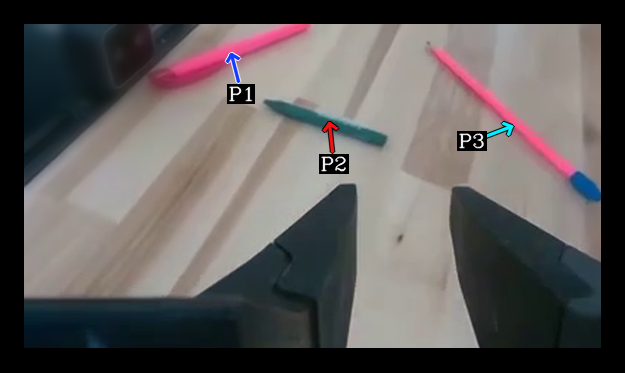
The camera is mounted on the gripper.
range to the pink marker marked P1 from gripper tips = 263mm.
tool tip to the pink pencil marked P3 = 285mm.
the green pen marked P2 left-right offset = 32mm left.
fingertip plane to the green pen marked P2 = 206mm.
